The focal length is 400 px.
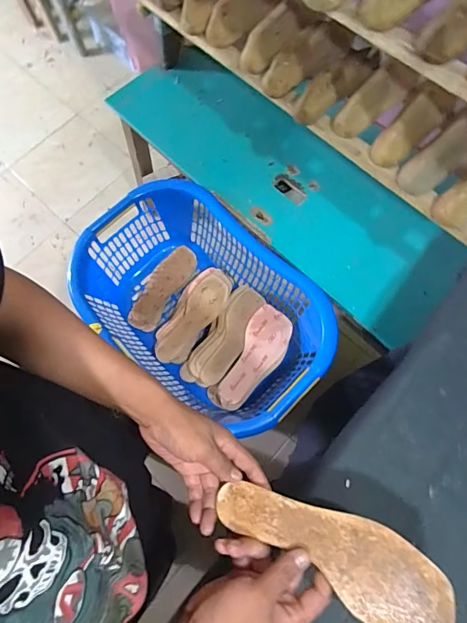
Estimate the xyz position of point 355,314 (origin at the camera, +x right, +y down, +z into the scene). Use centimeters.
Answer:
(25.8, 0.4, 87.9)

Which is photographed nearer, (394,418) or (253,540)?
(253,540)

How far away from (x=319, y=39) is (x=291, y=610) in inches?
33.00

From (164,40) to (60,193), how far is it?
89.0 centimetres

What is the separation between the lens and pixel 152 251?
113.3 cm

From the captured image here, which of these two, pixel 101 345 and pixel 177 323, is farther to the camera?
pixel 177 323

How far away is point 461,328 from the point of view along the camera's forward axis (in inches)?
23.10

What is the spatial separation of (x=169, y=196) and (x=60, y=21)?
5.466 ft

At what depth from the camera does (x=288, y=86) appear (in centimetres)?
72.6

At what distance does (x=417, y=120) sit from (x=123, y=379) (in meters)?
0.613

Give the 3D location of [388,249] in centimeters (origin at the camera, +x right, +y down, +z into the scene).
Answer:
(34.1, -13.9, 90.6)

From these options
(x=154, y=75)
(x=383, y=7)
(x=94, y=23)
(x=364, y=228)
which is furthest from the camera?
(x=94, y=23)

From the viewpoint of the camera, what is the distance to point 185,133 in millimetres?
1048

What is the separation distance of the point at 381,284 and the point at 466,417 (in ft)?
1.276

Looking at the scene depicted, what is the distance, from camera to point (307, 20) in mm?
701

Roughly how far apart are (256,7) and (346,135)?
31.4 centimetres

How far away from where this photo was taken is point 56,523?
26.9cm

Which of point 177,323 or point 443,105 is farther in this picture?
point 177,323

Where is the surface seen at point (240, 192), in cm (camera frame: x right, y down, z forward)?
(1.7, -29.0, 96.1)

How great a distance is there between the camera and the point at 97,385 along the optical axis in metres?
0.437

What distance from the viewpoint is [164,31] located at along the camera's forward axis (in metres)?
0.989

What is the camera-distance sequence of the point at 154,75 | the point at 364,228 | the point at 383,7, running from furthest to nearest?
the point at 154,75
the point at 364,228
the point at 383,7

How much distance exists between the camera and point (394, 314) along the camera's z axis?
2.833ft
